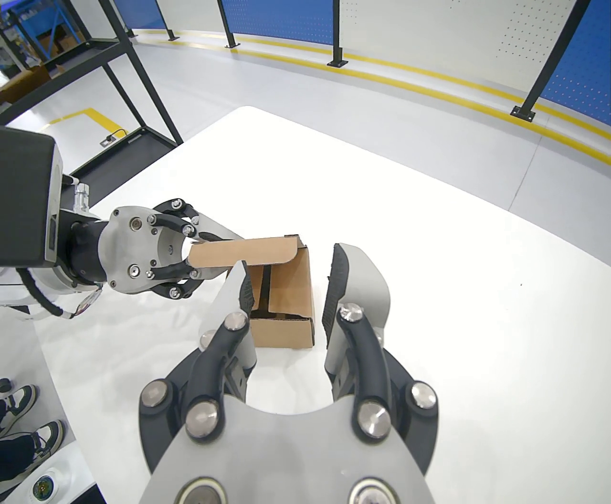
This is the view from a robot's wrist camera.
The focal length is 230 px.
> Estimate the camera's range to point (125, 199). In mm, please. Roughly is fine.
434 mm
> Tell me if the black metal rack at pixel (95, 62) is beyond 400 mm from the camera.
Yes
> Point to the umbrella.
No umbrella in view, so I can't say.
